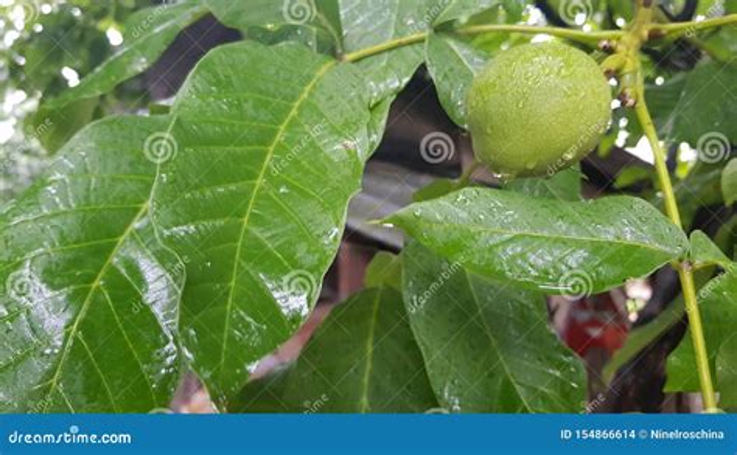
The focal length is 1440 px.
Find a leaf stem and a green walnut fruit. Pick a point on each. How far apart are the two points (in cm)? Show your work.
Leaf stem: at (487, 30), depth ~ 47.9 cm
Green walnut fruit: at (537, 109), depth ~ 44.2 cm
Gap in the image plane ~ 3.2 cm
Depth gap = 47.9 - 44.2 = 3.7 cm
Straight-line distance = sqrt(gap in the image plane**2 + depth gap**2) = sqrt(3.2**2 + 3.7**2) = 4.9 cm
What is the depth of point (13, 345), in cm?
42.6
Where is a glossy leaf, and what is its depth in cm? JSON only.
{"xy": [257, 197], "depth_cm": 41.1}
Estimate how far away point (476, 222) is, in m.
0.412
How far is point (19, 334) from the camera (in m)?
0.427
